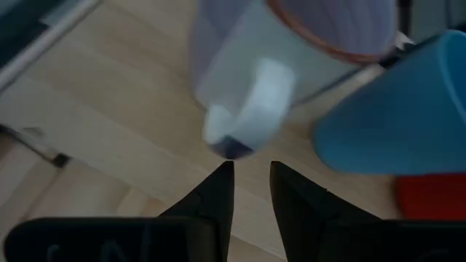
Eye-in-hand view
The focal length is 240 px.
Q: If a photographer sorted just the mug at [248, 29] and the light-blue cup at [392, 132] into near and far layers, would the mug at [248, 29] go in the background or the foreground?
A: the foreground
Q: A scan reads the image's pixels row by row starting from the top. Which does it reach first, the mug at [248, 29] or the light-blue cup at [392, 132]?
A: the mug
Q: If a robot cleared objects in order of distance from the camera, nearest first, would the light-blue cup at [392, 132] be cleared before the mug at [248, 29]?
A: no
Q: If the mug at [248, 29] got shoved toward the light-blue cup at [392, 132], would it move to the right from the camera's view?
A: yes
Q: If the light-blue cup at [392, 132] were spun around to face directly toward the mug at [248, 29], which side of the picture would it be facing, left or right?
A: left
